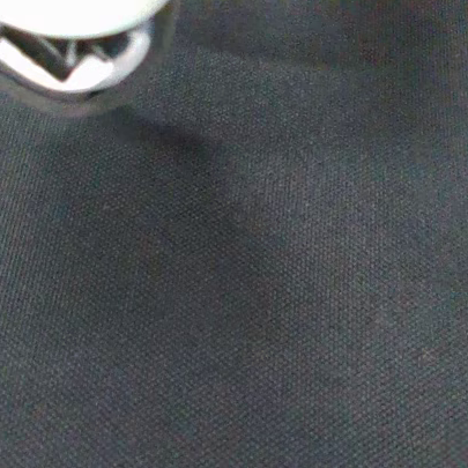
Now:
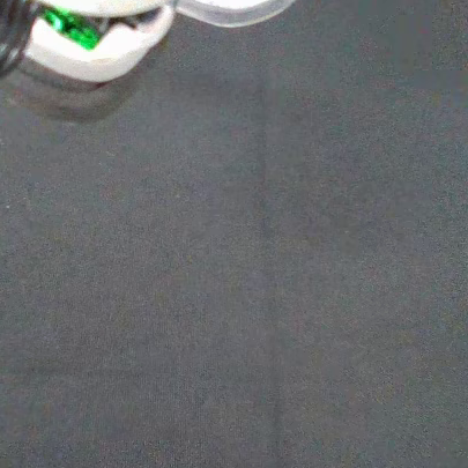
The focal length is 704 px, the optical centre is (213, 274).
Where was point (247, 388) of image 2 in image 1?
[449, 298]
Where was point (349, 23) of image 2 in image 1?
out of view
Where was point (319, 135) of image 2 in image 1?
out of view
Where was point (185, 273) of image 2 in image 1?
[331, 93]
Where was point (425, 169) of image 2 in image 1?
out of view
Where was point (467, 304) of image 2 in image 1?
out of view
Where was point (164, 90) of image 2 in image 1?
out of view
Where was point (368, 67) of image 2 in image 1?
out of view
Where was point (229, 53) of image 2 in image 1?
out of view
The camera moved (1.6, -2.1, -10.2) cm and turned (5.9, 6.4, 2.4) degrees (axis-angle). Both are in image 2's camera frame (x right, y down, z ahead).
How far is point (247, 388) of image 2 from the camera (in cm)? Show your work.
Match in image 1: (449, 298)
Lens distortion: small
Without the rotation = (449, 298) rotated by (-5.9, -6.4, -2.4) degrees = (368, 361)
Parallax in x = 368 − 247 = 121 px
Pixels from centre = 368 − 213 = 155 px
Depth = (focal length × move right − pixels from centre × move ahead) / parallax = (704 × 1.6 − 155 × (-10.2)) / 121 = (1126.4 − (-1581)) / 121 = 2707.4 / 121 = 22.4 cm
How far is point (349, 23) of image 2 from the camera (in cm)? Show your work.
Match in image 1: out of view, so can't triangulate
Depth ≈ 33.0 cm
